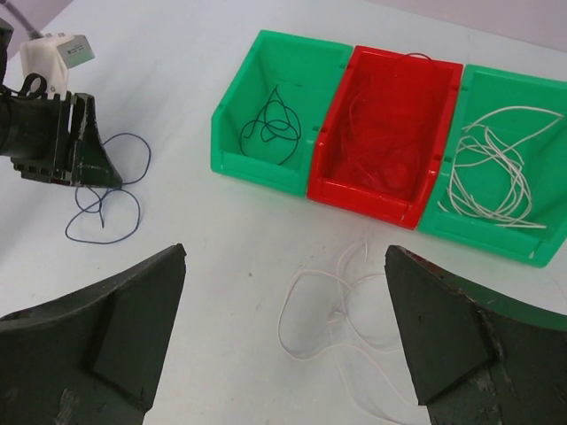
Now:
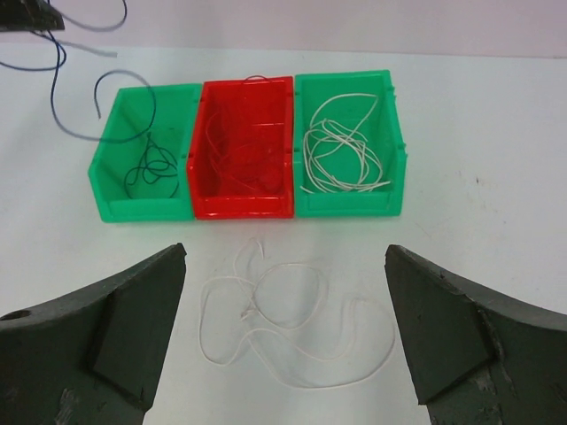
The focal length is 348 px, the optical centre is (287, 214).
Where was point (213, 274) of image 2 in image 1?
[309, 260]
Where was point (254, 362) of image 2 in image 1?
[329, 368]
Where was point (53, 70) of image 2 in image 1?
out of view
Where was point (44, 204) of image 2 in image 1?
[157, 132]
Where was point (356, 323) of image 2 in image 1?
hidden
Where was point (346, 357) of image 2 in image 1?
hidden
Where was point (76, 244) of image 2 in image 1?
[179, 183]
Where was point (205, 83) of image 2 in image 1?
[358, 48]
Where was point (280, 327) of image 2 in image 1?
[365, 341]
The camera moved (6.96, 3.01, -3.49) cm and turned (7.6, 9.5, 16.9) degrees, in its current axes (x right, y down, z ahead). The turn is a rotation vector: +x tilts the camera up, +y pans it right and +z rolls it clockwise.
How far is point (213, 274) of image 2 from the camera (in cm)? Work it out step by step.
Same point in image 1: (309, 260)
Lens distortion: small
With the camera's turn undone = (309, 260) rotated by (-7.6, -9.5, -16.9) degrees = (271, 307)
Shift in x = 271 - 213 = 58 px
Pixels from centre = 271 - 287 = -16 px
Depth = (focal length · move right - pixels from centre · move ahead) / shift = (348 · 6.96 - (-16) · (-3.49)) / 58 = (2422.08 - 55.84) / 58 = 2366.24 / 58 = 40.8 cm
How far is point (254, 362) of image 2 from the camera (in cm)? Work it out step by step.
Same point in image 1: (329, 368)
Lens distortion: small
With the camera's turn undone = (329, 368) rotated by (-7.6, -9.5, -16.9) degrees = (325, 411)
Shift in x = 325 - 254 = 71 px
Pixels from centre = 325 - 287 = 38 px
Depth = (focal length · move right - pixels from centre · move ahead) / shift = (348 · 6.96 - 38 · (-3.49)) / 71 = (2422.08 - (-132.62)) / 71 = 2554.7 / 71 = 36.0 cm
